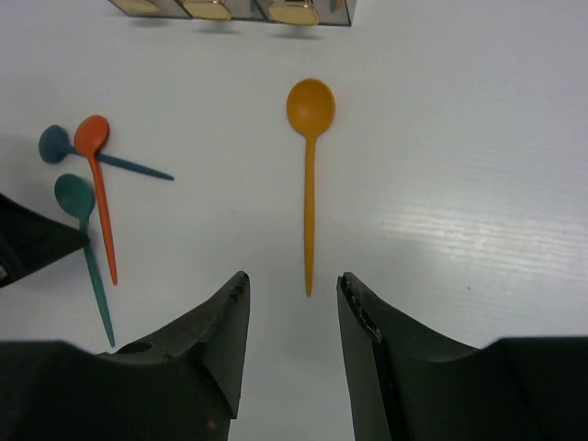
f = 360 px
Operator: Quick one: tapping the yellow-orange spoon at (310, 100) to move it farther from the blue spoon at (56, 146). right or left side, as seen in the image? Return JSON.
Robot: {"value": "left"}
Operator: After turning the image a quarter turn clockwise, would the teal handle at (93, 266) sit below or above the yellow-orange spoon at (310, 100)? Return JSON.
Robot: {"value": "above"}
